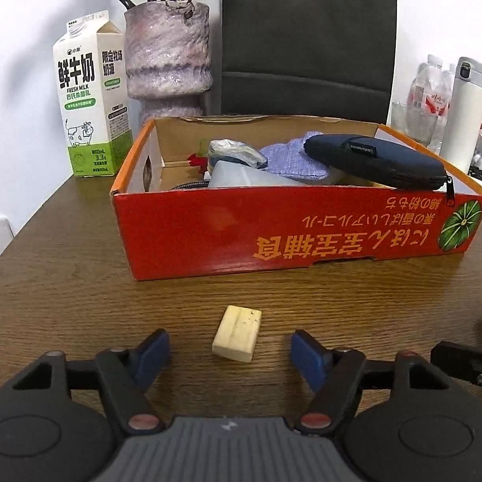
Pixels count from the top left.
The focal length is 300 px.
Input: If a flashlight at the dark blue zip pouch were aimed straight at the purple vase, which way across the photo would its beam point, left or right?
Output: left
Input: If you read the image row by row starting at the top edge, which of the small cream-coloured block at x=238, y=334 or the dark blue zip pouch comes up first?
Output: the dark blue zip pouch
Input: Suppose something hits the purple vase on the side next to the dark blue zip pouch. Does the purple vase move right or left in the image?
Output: left
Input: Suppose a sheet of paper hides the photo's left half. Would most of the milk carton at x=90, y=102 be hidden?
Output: yes
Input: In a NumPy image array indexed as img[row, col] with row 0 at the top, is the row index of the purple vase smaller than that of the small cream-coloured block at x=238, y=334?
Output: yes
